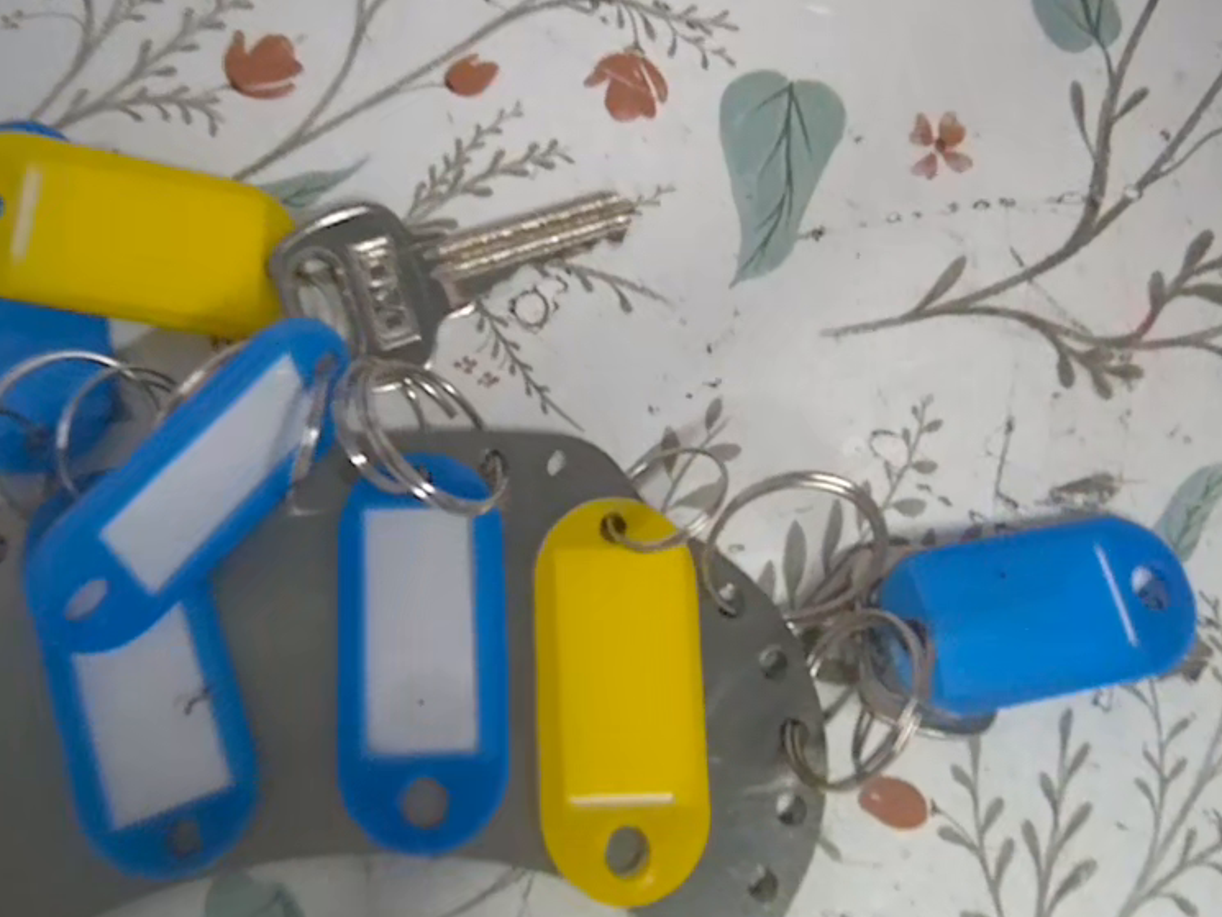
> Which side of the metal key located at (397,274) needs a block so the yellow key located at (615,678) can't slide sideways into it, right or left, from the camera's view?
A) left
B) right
B) right
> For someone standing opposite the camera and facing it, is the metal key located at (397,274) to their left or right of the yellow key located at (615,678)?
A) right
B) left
A) right
